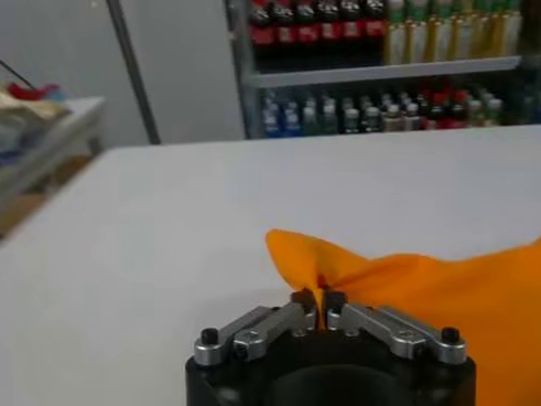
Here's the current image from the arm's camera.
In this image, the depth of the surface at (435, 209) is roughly 40.5cm.
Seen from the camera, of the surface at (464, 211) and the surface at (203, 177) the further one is the surface at (203, 177).
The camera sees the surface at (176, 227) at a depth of 44.0cm.
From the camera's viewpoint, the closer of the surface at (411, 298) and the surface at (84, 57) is the surface at (411, 298).
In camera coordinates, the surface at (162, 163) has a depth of 58.5cm.
